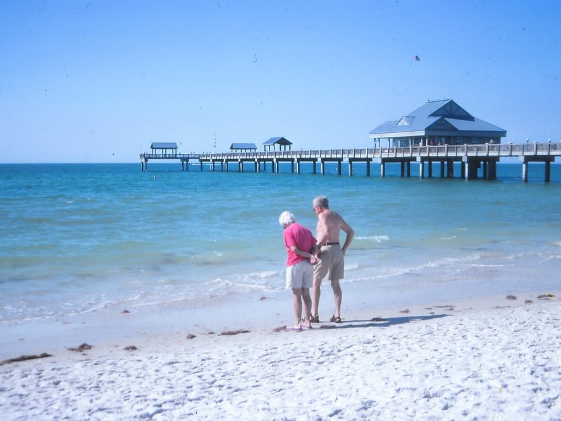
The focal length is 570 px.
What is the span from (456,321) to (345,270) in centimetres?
459

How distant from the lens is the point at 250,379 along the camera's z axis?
464 cm

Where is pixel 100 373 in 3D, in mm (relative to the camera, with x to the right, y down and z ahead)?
(-1582, 1426, 4955)

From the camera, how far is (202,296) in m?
8.81

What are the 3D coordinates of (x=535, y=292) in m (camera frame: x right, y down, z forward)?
(3.99, 1.28, 8.95)

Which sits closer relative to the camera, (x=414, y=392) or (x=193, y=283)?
(x=414, y=392)

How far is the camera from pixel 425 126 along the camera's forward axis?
53.7m

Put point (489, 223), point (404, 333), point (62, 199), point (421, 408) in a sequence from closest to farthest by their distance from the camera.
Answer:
point (421, 408), point (404, 333), point (489, 223), point (62, 199)

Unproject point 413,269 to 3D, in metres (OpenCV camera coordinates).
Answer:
(2.62, 1.15, 11.18)

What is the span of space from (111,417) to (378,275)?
7268 mm

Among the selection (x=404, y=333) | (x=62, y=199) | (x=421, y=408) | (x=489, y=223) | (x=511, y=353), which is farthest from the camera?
(x=62, y=199)

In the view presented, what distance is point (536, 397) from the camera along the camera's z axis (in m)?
3.93

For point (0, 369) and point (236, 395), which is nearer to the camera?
point (236, 395)

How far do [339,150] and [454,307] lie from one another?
5065cm

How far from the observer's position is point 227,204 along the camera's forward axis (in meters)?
29.0

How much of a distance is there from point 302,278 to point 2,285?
610 cm

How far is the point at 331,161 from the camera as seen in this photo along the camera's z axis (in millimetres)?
61852

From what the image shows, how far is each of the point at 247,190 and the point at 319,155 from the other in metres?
21.0

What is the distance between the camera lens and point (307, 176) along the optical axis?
69.7 m

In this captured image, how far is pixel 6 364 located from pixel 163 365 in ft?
5.31

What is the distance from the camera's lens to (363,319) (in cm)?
725

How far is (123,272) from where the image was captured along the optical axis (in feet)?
35.8

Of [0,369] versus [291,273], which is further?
[291,273]
